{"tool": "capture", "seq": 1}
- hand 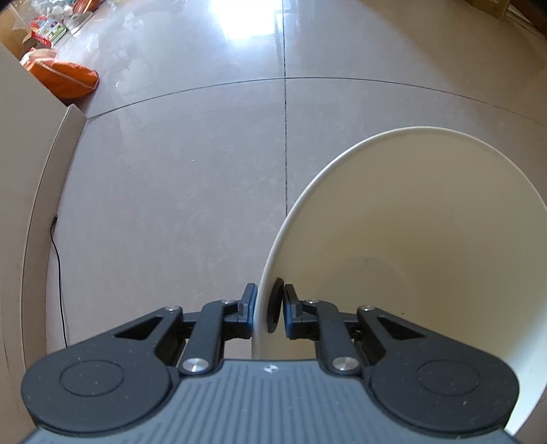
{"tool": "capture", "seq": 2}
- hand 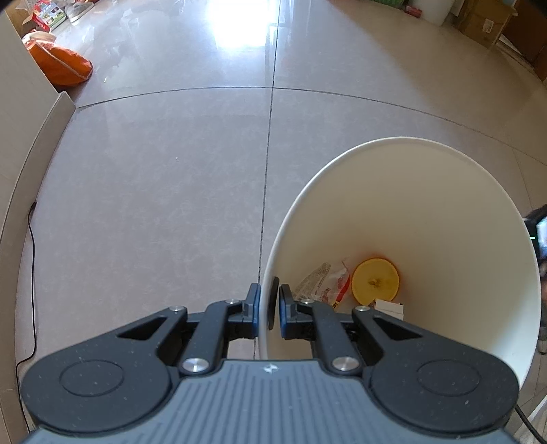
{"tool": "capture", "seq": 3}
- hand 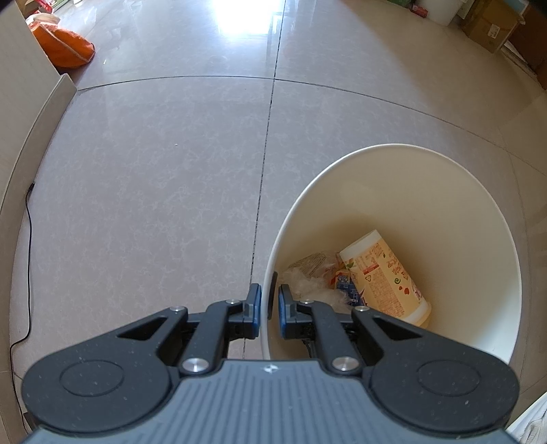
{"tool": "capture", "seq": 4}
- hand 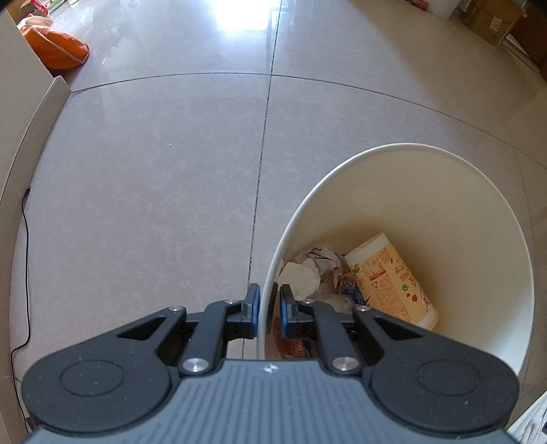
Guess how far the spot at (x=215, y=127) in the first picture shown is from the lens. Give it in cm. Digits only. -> 47.9
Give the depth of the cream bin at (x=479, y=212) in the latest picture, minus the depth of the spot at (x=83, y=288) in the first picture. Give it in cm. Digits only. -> -26.1
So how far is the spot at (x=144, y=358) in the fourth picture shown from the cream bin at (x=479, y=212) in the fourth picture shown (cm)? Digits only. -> 23.7
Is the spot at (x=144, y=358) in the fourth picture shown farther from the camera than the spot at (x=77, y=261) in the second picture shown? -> no
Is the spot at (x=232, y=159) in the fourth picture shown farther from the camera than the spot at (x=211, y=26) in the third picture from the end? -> no
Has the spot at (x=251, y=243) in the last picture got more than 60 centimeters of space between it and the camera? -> no
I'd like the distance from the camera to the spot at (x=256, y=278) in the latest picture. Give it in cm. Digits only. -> 38.3
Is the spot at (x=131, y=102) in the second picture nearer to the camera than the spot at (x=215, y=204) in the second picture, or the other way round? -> spot at (x=215, y=204) in the second picture
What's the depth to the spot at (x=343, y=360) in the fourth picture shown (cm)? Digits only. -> 6.7
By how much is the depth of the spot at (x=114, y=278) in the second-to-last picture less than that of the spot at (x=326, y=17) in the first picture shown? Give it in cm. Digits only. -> 18.9
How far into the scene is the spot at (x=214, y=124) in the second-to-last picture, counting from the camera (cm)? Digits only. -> 47.3
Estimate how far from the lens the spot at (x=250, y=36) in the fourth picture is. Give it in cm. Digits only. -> 53.7
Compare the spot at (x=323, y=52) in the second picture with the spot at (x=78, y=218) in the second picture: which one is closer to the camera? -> spot at (x=78, y=218) in the second picture
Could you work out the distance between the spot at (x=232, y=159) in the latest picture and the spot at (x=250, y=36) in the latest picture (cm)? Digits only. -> 41.2
